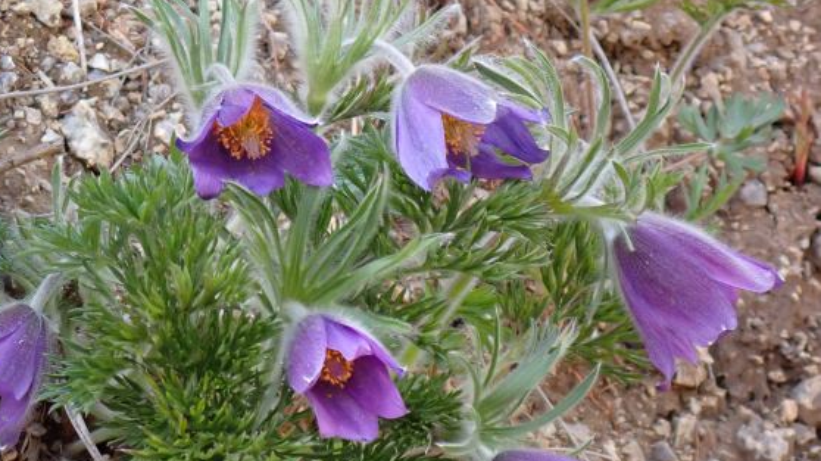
For the log: distance between the yellow flower center at (247,133) and the pasque flower at (681,286)? A rough figure will do.
Approx. 0.14 m.
How far is the point at (30,56) to the point at (114,124)? A rough figure will do.
Approx. 0.04 m.
What's the range from the camera to the pasque flower at (681,286)? A rough figure will do.
Approx. 0.55 m.
What's the distance from my viewpoint to the yellow flower center at (247,133)? A rough figure will do.
Approx. 0.53 m.
